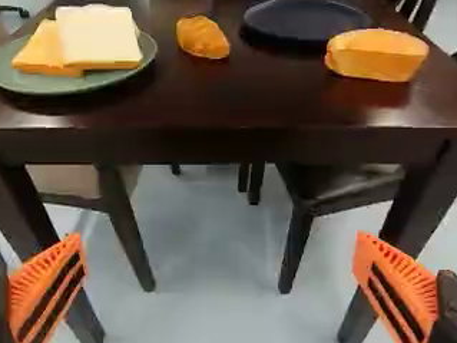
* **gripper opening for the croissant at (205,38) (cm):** 9
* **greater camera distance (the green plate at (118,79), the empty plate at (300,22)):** empty plate
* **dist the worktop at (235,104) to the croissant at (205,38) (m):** 0.17
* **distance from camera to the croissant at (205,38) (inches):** 22
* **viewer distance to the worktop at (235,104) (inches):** 18
